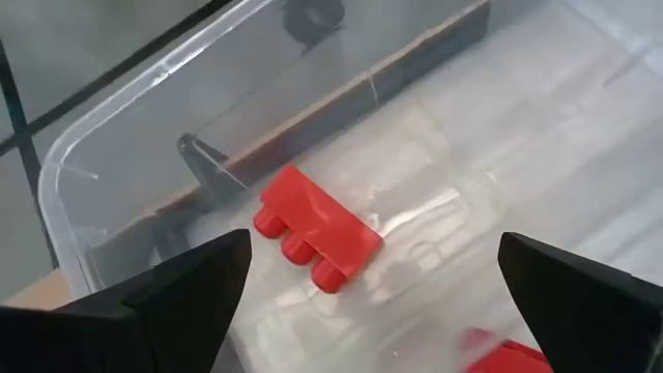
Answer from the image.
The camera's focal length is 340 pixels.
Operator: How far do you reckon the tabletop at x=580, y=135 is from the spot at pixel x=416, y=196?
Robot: Straight line: 137 millimetres.
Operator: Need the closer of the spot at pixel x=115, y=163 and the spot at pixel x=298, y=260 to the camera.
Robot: The spot at pixel x=115, y=163, by the look of it.
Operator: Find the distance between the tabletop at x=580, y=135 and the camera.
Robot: I'd estimate 263 millimetres.
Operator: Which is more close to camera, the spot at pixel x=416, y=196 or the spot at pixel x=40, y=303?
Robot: Closer: the spot at pixel x=416, y=196
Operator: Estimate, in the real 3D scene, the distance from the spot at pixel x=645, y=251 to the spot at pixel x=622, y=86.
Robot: roughly 131 millimetres
